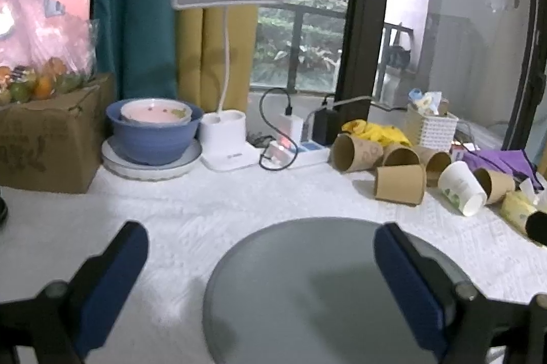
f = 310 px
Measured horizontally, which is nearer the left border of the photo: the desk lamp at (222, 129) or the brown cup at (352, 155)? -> the desk lamp
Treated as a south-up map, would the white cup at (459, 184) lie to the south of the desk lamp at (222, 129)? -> no
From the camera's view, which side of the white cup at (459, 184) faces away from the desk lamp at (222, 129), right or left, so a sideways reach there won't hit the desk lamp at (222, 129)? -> right
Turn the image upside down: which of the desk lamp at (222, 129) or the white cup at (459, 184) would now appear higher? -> the white cup
